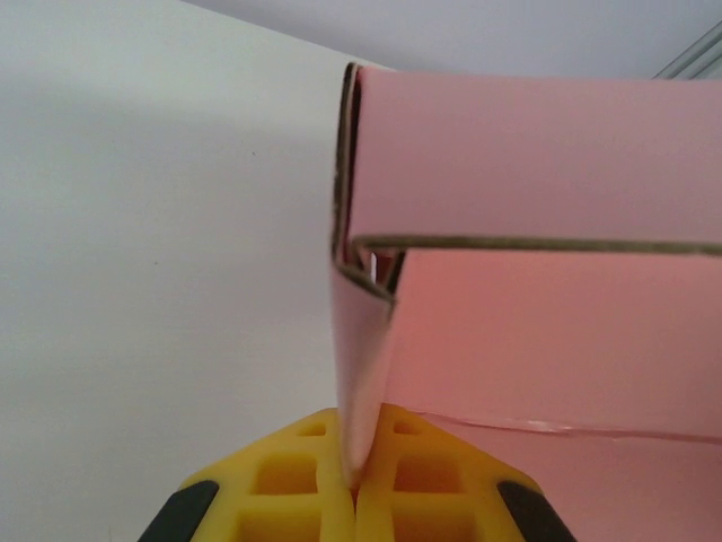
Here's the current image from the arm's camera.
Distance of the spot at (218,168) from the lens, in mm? 329
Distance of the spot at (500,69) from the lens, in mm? 580
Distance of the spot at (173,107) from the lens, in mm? 335
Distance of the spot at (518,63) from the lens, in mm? 577
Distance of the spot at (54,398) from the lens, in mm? 218
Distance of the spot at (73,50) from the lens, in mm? 317
